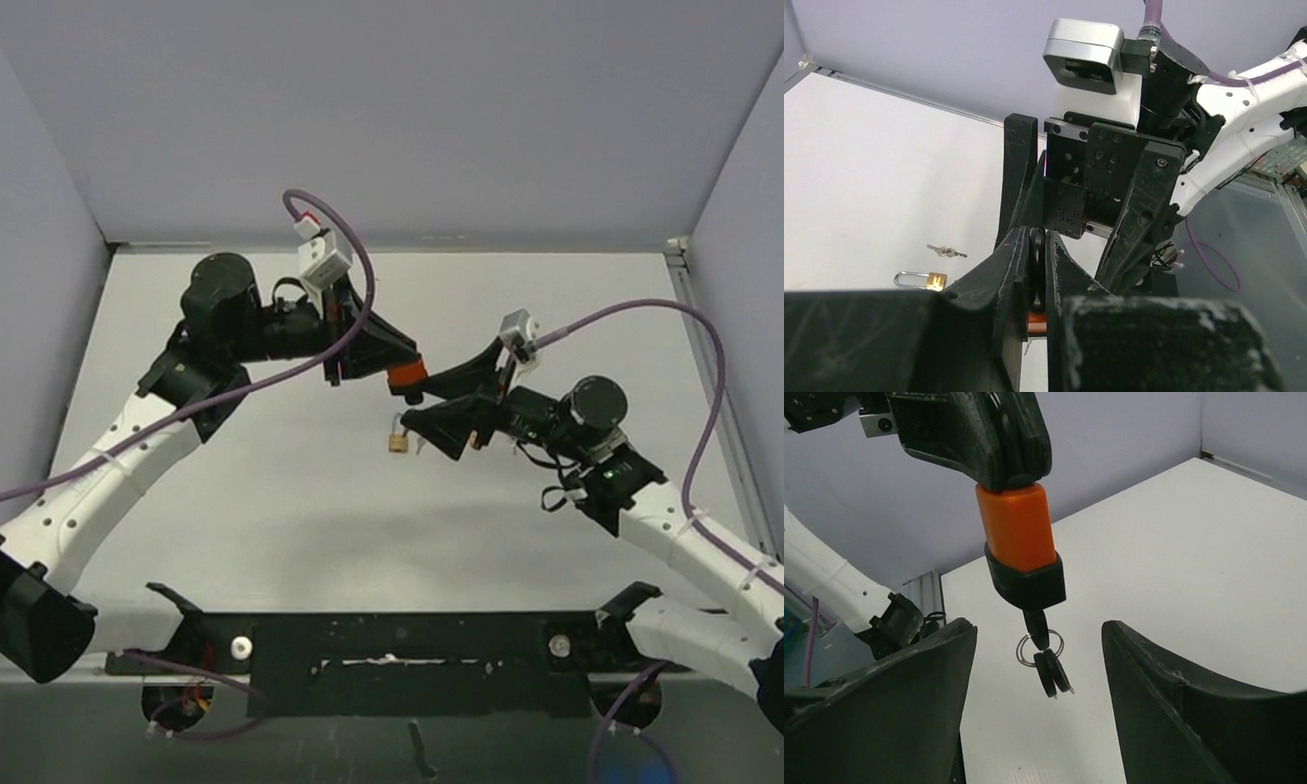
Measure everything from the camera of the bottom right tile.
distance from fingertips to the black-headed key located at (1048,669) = 0.022 meters
